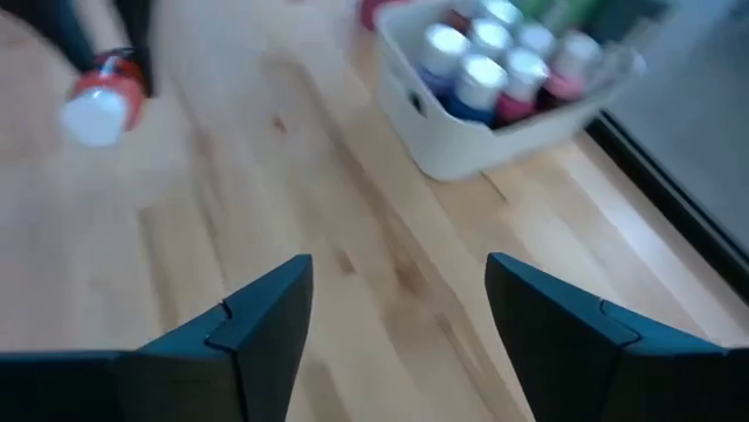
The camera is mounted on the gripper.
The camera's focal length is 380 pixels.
the tray at (x=503, y=111) relative offset (hand frame): Right: 3.3 inches, up: 0.9 inches and forward: 7.4 inches
in-plane offset from the gripper axis to the held bottle at (x=104, y=104): Left: 6.0 inches and up: 1.4 inches
approach-axis distance from fingertips to the held bottle at (x=104, y=104): 4.3 inches
